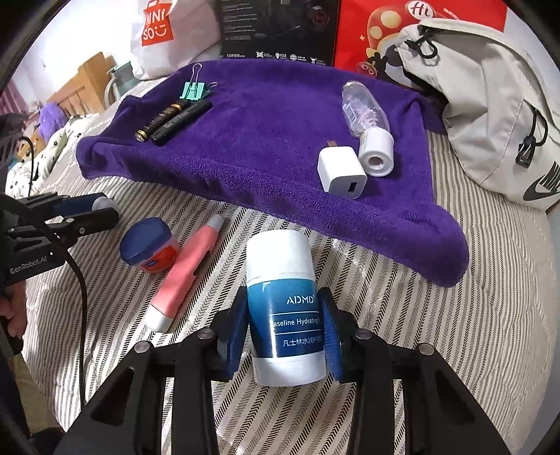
Question: Who's closer to the camera, the spot at pixel (202, 318) or the blue-and-white tube located at (287, 308)?
Answer: The blue-and-white tube located at (287, 308)

Question: I want to know how far the spot at pixel (288, 413) is from the camera. Give it in cm. No need to be exact. Say it as you would aloud.
Answer: Nine centimetres

Question: As seen in the photo, which lies farther from the camera: the spot at pixel (254, 262) or the spot at pixel (385, 349)?
Answer: The spot at pixel (254, 262)

Question: What's the spatial distance between the spot at pixel (288, 413) and the blue-and-white tube located at (287, 308)? Give it in cm. No need to be exact. Say it as you would aloud.
Answer: Seven centimetres

Question: Estimate depth: the spot at pixel (459, 328). Give it in cm. No need to be exact. Say it as you would aloud.
Answer: Eleven centimetres

